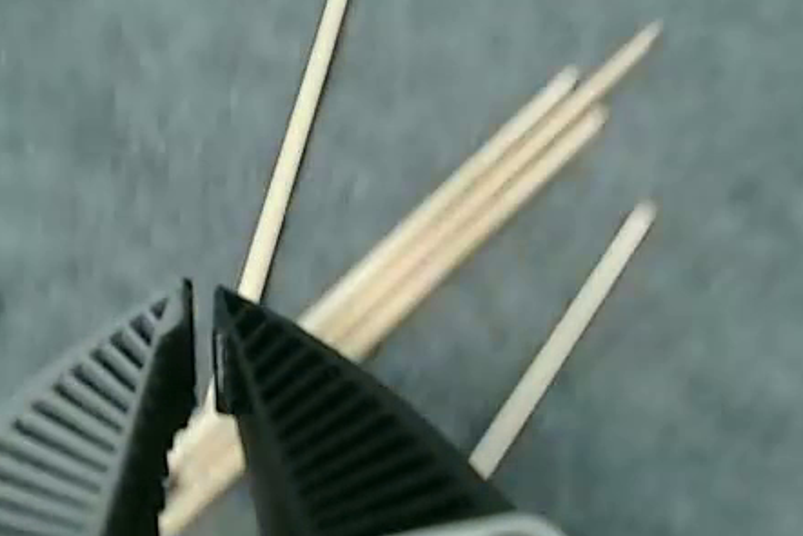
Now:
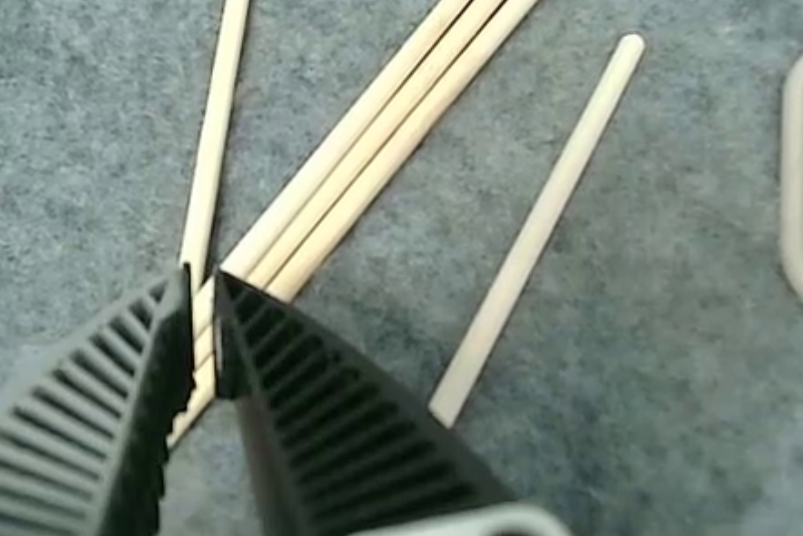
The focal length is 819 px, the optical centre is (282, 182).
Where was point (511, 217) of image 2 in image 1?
[523, 353]
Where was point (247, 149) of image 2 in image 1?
[294, 257]
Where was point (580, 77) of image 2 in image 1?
[594, 237]
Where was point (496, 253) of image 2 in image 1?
[507, 384]
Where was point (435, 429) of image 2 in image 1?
on the gripper
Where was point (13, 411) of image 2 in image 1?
on the gripper
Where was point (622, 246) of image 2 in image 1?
[621, 395]
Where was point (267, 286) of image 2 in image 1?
hidden
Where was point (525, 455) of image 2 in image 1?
out of view
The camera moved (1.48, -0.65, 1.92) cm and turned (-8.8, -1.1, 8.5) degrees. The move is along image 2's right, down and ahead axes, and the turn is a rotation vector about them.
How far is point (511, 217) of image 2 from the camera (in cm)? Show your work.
Same point in image 1: (523, 353)
Lens distortion: small
Corrected for the turn = (523, 353) rotated by (8.8, 1.1, -8.5) degrees = (549, 188)
Parallax in x = 549 - 511 = 38 px
Pixels from centre = 549 - 282 = 267 px
Depth = (focal length * move right - pixels from centre * move ahead) / parallax = (819 * 1.48 - 267 * 1.92) / 38 = (1212.12 - 512.64) / 38 = 699.48 / 38 = 18.4 cm
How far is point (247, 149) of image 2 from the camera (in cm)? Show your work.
Same point in image 1: (294, 257)
Lens distortion: small
Corrected for the turn = (294, 257) rotated by (8.8, 1.1, -8.5) degrees = (311, 128)
Parallax in x = 311 - 247 = 64 px
Pixels from centre = 311 - 282 = 29 px
Depth = (focal length * move right - pixels from centre * move ahead) / parallax = (819 * 1.48 - 29 * 1.92) / 64 = (1212.12 - 55.68) / 64 = 1156.44 / 64 = 18.1 cm
